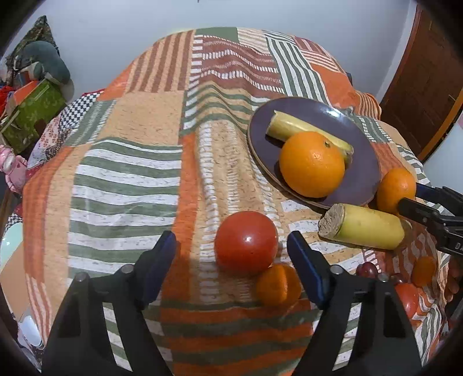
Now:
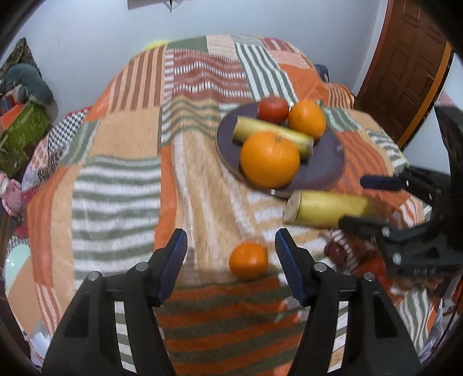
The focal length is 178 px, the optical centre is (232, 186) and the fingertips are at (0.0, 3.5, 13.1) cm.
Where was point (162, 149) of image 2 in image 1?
[184, 137]
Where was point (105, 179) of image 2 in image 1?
[114, 165]
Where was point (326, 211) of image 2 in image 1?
[366, 229]
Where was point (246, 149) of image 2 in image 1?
[287, 150]
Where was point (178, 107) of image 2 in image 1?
[206, 93]
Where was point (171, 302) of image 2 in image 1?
[185, 324]
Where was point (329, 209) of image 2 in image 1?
[370, 227]
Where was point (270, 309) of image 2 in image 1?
[297, 334]
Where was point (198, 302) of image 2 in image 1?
[217, 326]
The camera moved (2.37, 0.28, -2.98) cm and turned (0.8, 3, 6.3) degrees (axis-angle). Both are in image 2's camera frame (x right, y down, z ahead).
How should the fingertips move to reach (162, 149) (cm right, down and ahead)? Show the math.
Match in image 1: (184, 137)
Lens distortion: small
With the camera's turn undone = (184, 137) rotated by (-0.8, -3, -6.3) degrees = (169, 145)
Shift in x = 169 − 162 = 7 px, too small to triangulate
Depth ≈ 24.4 cm
Right of the camera ≈ -10.3 cm
Down from the camera ≈ -5.5 cm
Offset = (right, down, depth) − fingertips = (-10.3, -5.5, 24.4) − (0.0, 3.5, 13.1) = (-10.3, -9.0, 11.3) cm
Would the fingertips close on that exact spot? no
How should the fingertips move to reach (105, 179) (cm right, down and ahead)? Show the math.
Match in image 1: (114, 165)
Lens distortion: too large to triangulate
Depth ≈ 18.8 cm
Right of the camera ≈ -16.5 cm
Down from the camera ≈ -0.9 cm
Offset = (right, down, depth) − fingertips = (-16.5, -0.9, 18.8) − (0.0, 3.5, 13.1) = (-16.5, -4.4, 5.7) cm
Would the fingertips close on that exact spot? no
